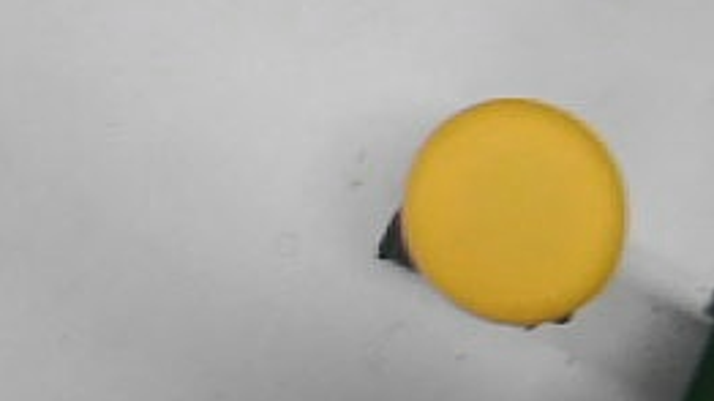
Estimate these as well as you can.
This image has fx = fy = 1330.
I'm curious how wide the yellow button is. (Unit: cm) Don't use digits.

Four centimetres

